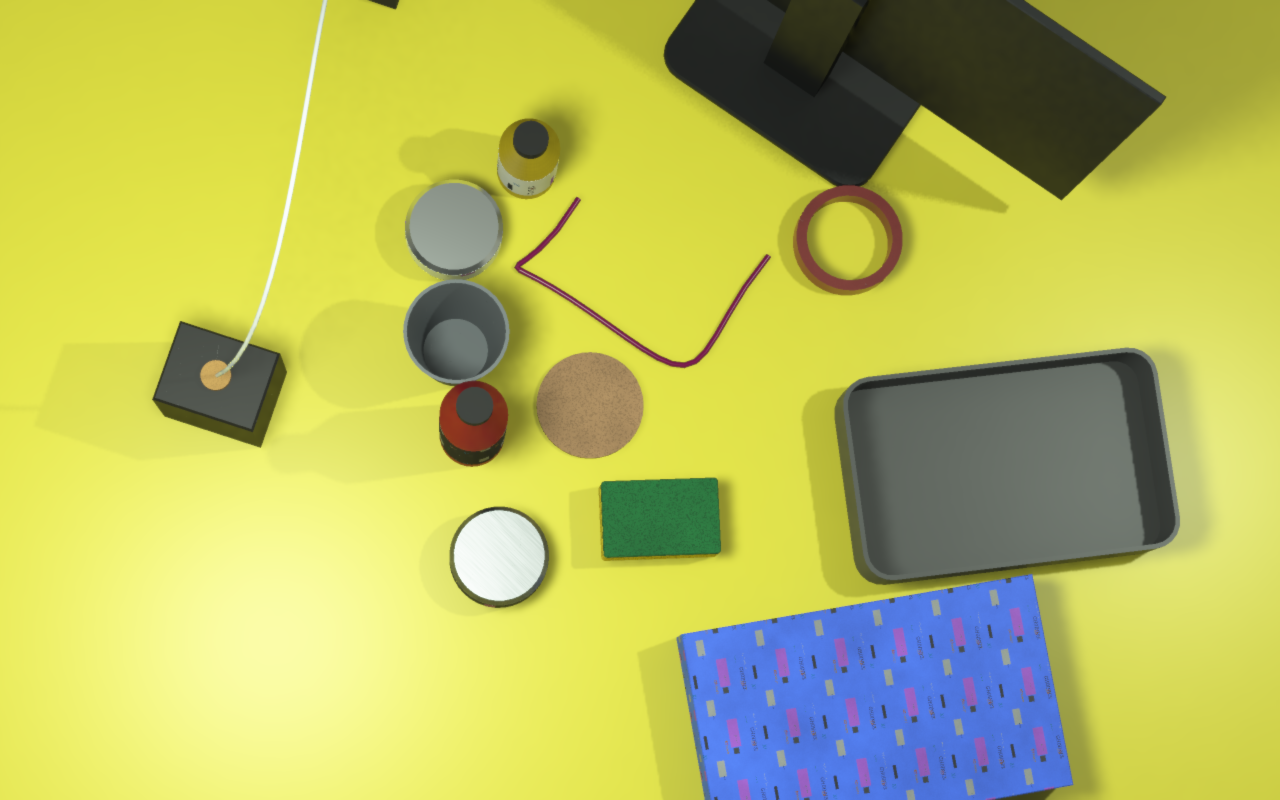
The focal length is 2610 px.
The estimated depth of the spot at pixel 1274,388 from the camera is 2.34 metres.
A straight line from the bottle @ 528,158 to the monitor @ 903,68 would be 0.33 metres long.
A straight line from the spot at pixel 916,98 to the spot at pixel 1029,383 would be 0.27 metres long.
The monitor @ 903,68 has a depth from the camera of 2.21 metres.
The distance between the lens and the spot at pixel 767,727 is 2.20 metres.
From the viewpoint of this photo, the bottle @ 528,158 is 2.21 metres away.
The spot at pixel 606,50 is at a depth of 2.34 metres.
